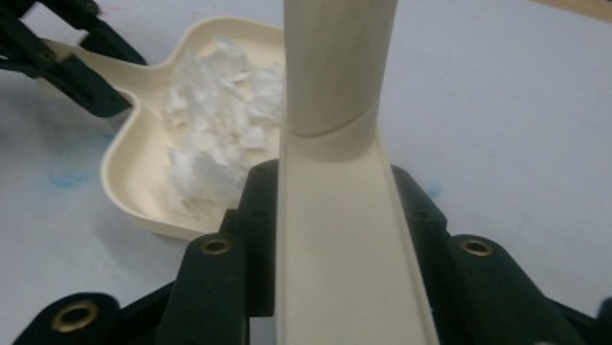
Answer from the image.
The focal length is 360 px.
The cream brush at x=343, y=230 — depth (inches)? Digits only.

3.1

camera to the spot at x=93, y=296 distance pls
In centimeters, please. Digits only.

6.2

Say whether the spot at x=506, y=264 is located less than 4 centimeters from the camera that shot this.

No.

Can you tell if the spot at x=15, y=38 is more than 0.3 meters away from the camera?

No.

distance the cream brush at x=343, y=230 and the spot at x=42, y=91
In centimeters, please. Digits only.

28.4

